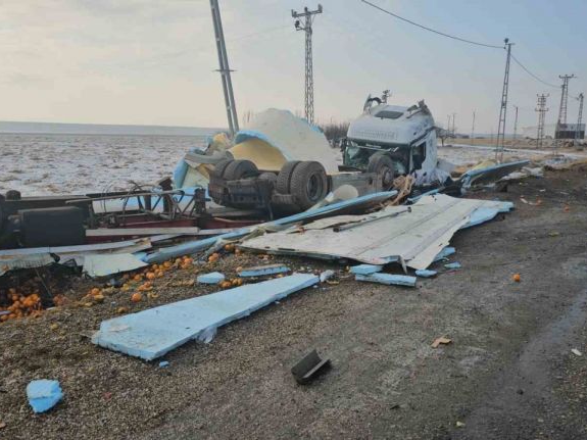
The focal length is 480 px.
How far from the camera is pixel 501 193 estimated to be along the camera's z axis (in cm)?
1220

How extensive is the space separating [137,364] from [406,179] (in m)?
8.95

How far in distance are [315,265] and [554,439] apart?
10.9 ft

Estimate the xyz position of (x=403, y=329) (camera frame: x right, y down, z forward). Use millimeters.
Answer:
(869, 861, 3778)

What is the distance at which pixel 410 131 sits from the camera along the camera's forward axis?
12182mm

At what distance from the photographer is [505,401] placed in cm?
274

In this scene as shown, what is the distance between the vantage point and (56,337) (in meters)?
3.63

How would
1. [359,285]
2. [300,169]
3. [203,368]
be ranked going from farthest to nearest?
[300,169], [359,285], [203,368]

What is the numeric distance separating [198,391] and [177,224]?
4.53 m

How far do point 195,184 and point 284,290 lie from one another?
622 cm

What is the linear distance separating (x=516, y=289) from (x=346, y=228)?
2.54 m

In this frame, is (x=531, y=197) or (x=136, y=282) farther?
(x=531, y=197)

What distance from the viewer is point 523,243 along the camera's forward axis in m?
6.85

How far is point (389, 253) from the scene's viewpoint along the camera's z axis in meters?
5.52

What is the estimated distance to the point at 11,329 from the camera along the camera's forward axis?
3.87 metres

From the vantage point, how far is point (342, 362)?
323 cm

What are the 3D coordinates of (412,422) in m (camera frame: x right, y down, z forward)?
(0.64, 1.08, 2.56)

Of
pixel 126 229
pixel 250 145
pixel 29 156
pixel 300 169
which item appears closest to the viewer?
pixel 126 229

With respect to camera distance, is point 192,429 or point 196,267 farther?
point 196,267

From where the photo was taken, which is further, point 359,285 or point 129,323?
point 359,285

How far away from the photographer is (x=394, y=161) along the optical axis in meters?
12.3

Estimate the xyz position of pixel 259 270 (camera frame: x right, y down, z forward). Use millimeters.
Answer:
(-366, 543, 5202)

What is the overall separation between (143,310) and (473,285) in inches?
127
